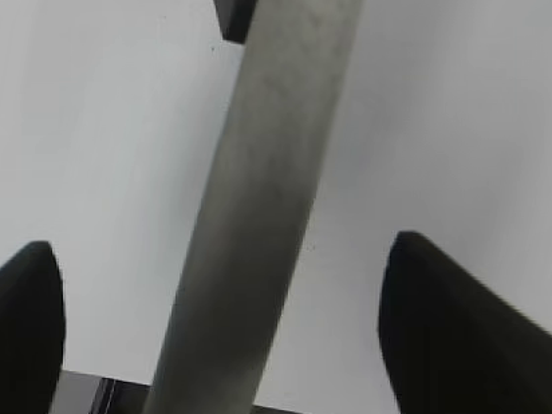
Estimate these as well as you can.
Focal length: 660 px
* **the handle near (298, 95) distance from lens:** 10.4cm.
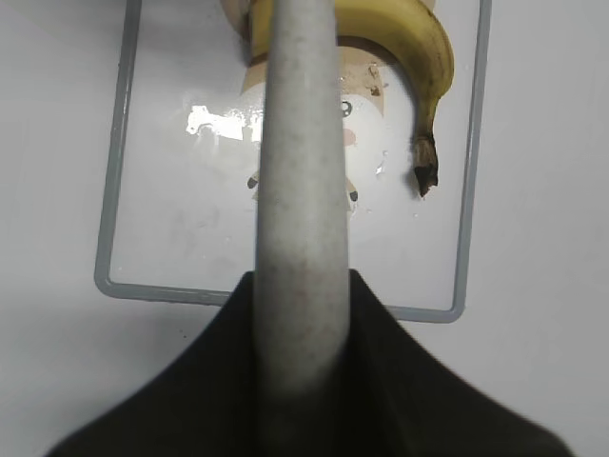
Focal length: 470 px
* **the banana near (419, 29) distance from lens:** 26.9cm.
